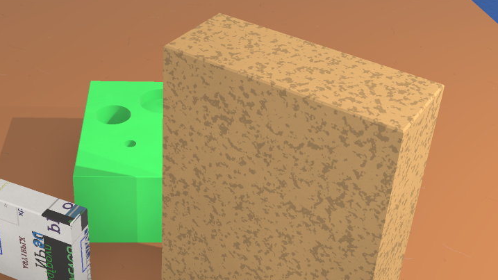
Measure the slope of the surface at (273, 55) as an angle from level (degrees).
0°
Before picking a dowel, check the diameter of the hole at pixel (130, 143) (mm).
8 mm
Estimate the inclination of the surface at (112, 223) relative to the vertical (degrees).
0°
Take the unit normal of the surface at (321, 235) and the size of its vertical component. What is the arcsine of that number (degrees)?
0°
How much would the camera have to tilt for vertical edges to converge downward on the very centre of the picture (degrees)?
56°
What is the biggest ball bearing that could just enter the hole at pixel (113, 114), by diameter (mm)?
24 mm
